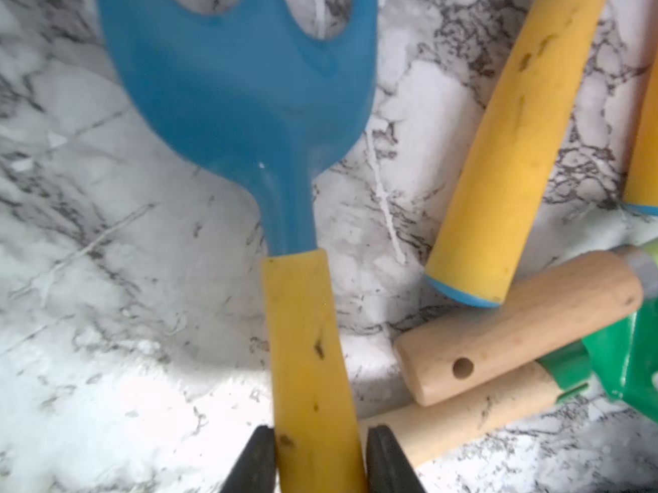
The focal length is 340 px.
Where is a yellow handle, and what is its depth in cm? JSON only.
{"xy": [317, 429], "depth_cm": 7.8}
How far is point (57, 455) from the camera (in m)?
0.102
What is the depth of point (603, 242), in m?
0.137
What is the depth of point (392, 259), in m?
0.115
